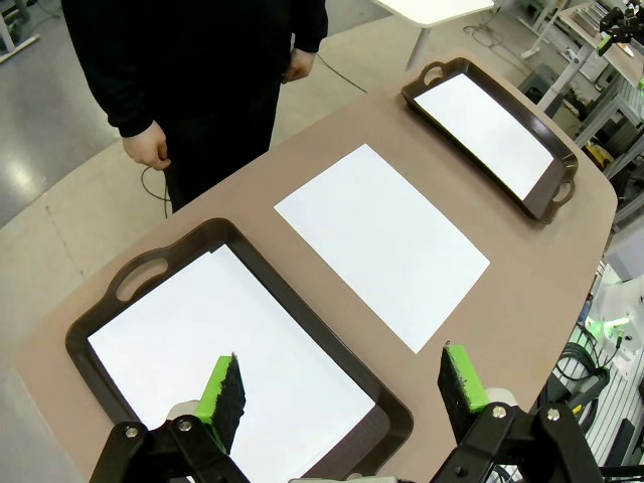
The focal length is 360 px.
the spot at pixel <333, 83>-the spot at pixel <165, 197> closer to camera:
the spot at pixel <165, 197>
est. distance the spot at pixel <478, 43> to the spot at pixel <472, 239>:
2.79 metres
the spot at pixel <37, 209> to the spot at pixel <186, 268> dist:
1.49 metres
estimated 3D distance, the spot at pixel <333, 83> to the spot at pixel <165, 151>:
1.57 metres
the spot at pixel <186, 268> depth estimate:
0.47 metres
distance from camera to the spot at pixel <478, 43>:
2.48 metres
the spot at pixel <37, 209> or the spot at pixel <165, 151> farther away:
the spot at pixel <37, 209>
